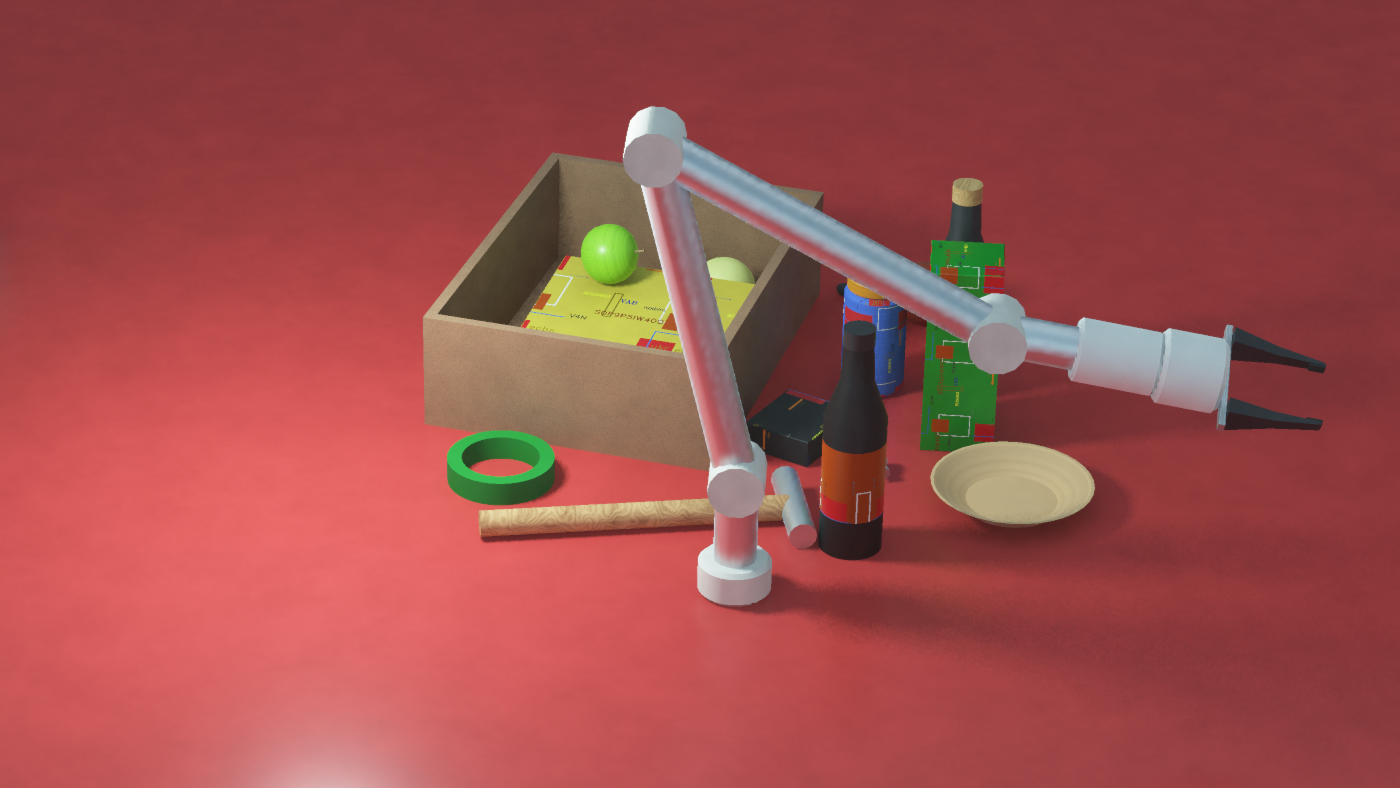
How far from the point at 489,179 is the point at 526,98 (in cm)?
22.4

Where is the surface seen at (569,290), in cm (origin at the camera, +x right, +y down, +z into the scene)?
(-13.4, -10.6, 385.9)

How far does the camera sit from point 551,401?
3690 mm

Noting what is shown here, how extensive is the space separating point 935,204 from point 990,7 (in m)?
0.574

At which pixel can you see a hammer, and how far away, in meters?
[655, 514], 3.563 meters

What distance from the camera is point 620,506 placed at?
11.689 feet

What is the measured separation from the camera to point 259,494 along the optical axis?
11.872ft

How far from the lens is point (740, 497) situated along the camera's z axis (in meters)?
3.405

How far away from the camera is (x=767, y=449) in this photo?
3703mm

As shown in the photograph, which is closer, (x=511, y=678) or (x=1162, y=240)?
(x=511, y=678)

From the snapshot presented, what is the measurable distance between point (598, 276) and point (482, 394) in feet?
0.695

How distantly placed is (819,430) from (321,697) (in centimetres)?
63.3

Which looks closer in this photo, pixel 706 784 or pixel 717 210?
pixel 706 784

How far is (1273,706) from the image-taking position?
3332mm

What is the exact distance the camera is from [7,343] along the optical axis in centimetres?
387.6

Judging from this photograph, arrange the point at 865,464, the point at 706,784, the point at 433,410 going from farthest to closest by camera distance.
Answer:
the point at 433,410, the point at 865,464, the point at 706,784

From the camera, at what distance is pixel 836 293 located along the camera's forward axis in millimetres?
4013

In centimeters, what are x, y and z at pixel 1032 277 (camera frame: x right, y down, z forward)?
(35.8, -12.5, 405.5)
